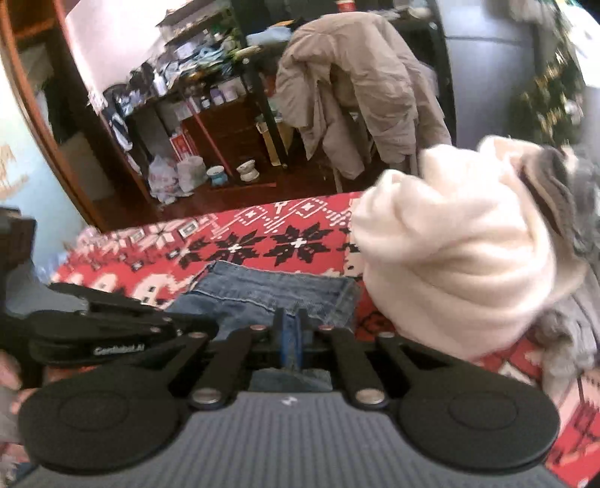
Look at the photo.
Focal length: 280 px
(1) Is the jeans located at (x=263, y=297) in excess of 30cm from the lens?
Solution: no
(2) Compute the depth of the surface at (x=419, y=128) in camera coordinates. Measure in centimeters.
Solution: 80.1cm
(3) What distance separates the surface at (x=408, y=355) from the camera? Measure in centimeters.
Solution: 7.4cm
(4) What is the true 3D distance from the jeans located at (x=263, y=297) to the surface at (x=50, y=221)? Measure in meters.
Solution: 1.844m
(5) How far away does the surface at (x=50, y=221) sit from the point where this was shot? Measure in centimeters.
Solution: 128.5cm
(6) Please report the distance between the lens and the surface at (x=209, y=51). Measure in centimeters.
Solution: 138.7cm
